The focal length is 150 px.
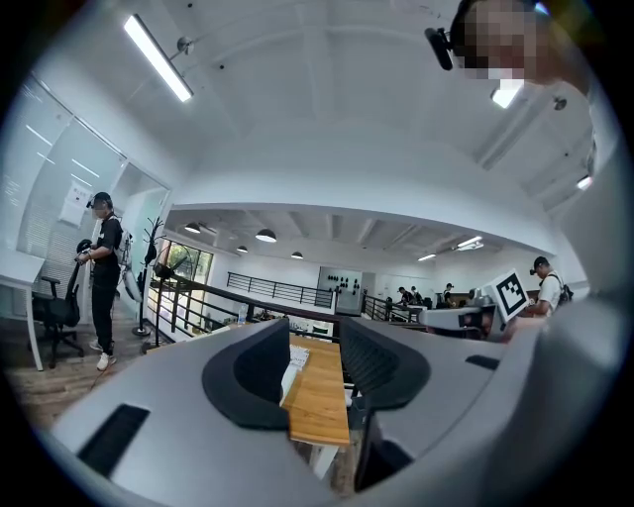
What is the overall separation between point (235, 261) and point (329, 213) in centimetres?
755.1

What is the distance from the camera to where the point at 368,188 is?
1.64m

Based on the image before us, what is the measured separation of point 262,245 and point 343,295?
4786mm

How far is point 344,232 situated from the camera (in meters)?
6.08

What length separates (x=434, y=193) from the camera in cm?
154.5

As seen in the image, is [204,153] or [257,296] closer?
[204,153]

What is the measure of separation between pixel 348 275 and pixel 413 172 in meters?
6.14

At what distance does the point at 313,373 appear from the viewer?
72.1cm

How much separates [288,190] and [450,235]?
558.8cm

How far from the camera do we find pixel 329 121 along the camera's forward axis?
1.98 metres

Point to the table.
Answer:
[320,401]

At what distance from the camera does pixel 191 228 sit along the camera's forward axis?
12.693ft

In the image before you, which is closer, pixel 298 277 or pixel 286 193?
pixel 286 193

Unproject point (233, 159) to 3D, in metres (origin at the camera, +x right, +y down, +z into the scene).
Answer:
(-1.353, -1.465, 2.082)

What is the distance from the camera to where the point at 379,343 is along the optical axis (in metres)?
0.06

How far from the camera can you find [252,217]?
17.841 feet

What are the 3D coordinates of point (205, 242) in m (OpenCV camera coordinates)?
(-4.492, -0.239, 5.328)

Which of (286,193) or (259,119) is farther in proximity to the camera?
(259,119)
